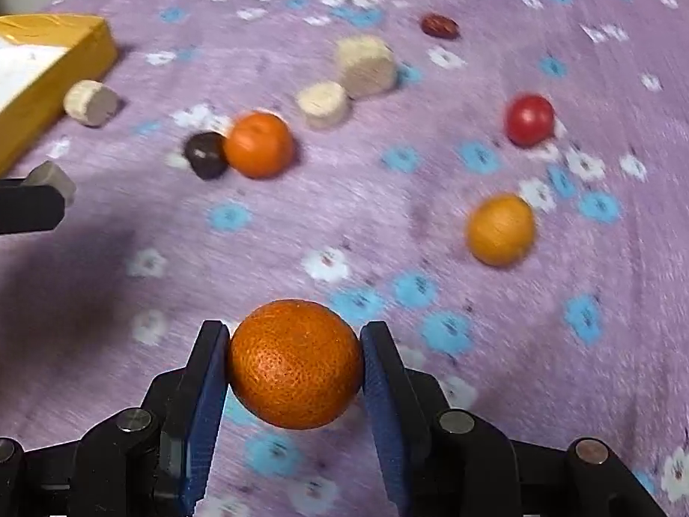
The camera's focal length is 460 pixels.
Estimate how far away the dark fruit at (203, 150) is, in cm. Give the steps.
True span ≈ 2.6 cm
Edges: (201, 133), (208, 180)
Span in pixels = √((208 − 201)² + (180 − 133)²) = 48 px
Distance from the camera = focal length × true span ÷ span in pixels = 460 × 2.6 ÷ 48 = 24.9 cm
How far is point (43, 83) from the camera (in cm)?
29.5
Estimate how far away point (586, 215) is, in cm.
19.8
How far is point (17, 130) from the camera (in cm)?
28.4
